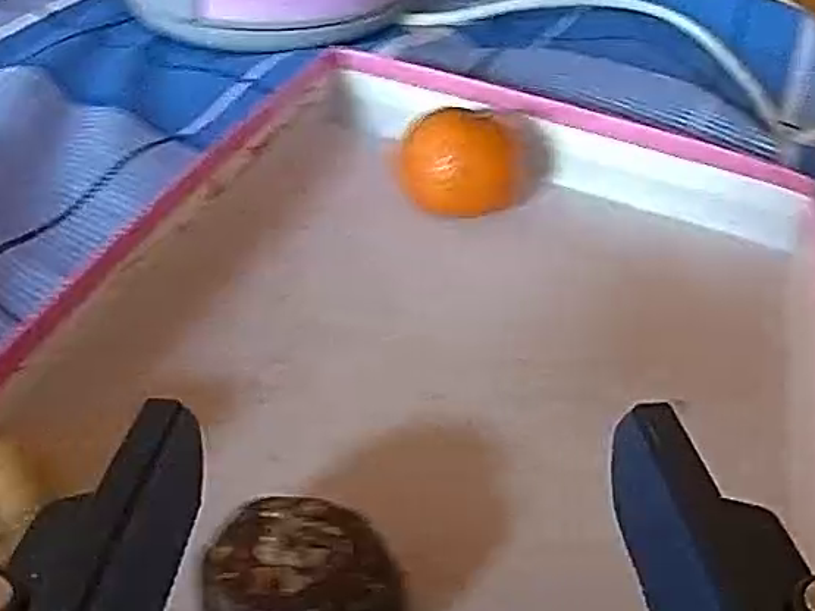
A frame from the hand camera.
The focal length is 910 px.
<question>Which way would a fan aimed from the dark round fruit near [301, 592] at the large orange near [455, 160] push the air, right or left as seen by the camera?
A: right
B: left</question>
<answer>A</answer>
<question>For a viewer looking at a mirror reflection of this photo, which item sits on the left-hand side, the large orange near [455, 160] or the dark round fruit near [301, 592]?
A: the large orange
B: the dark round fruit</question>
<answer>A</answer>
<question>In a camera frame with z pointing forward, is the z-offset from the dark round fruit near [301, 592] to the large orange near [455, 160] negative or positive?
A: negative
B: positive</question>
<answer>B</answer>
